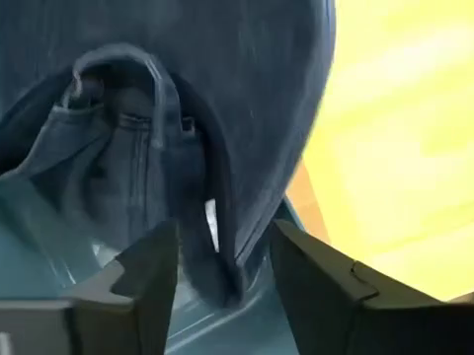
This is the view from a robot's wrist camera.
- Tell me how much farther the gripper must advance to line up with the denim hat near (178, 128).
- Roughly 6.6 centimeters
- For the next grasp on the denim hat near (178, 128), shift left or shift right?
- Left
